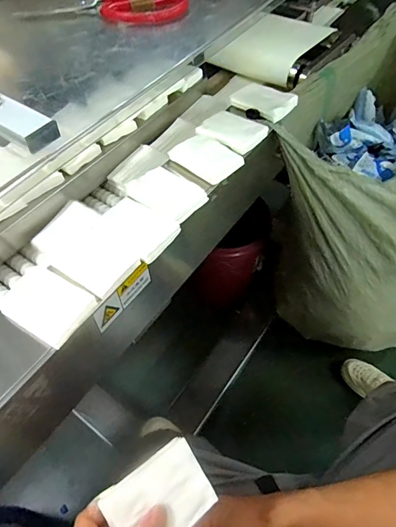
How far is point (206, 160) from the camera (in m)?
0.611
